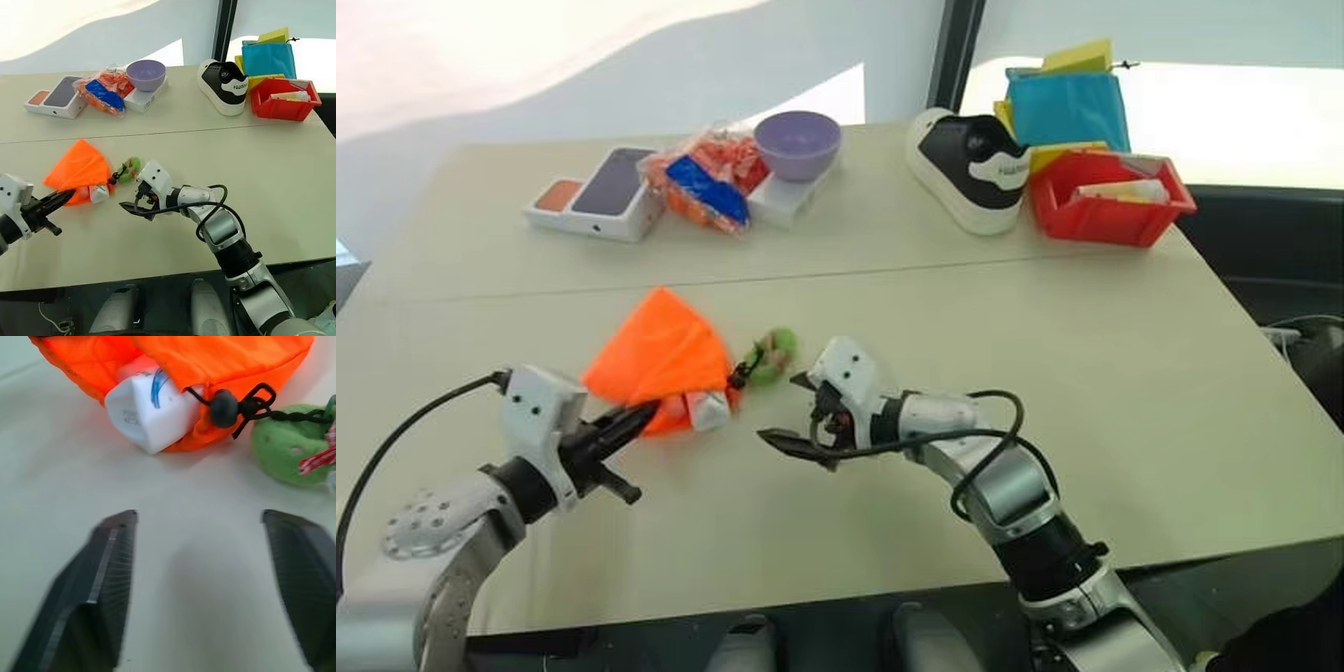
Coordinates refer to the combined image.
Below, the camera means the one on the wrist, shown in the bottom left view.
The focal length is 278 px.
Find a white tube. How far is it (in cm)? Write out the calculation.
Location: (146, 409)
Edge pixels: (120, 382), (182, 437)
Size in the image = sqrt((182 - 120)^2 + (437 - 382)^2) = 83 px
Real size: about 4.5 cm
Depth = focal length * real size / size in the image = 278 * 4.5 / 83 = 15.1 cm
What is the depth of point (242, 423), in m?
0.158
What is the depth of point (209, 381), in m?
0.150
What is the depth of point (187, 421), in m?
0.158
